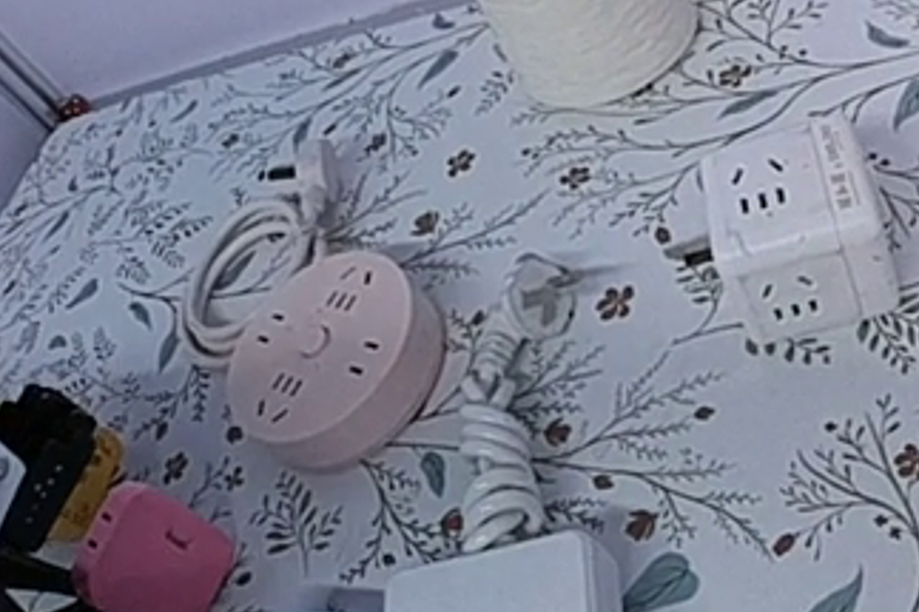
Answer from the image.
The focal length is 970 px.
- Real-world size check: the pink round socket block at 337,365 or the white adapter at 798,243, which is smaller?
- the white adapter
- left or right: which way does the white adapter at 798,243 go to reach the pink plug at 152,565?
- left
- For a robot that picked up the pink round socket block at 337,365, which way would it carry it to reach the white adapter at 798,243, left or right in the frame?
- right
